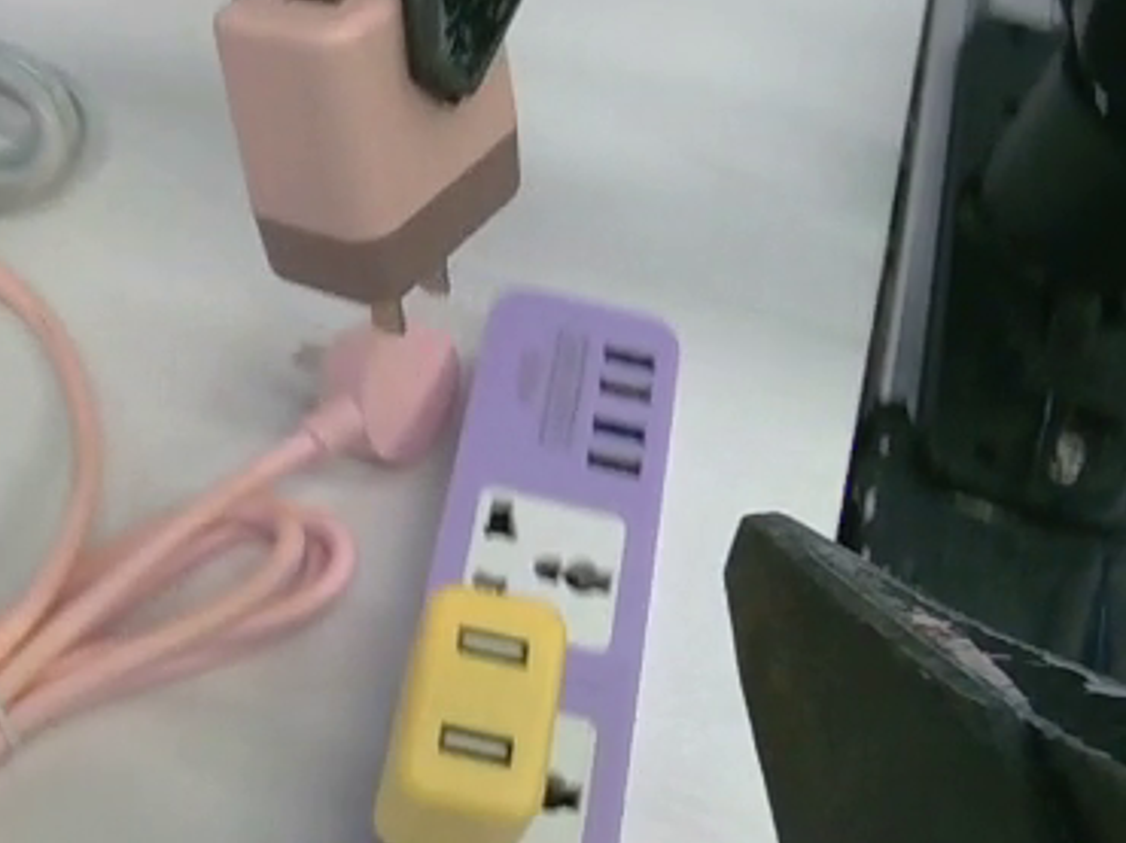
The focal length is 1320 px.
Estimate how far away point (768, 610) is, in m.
0.134
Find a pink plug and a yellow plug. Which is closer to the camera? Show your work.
Pink plug: pixel (388, 369), depth ≈ 32.0 cm
Yellow plug: pixel (458, 801), depth ≈ 21.4 cm
Depths: 21.4 < 32.0
Closer: yellow plug
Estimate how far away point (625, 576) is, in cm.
29.1
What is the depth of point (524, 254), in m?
0.383
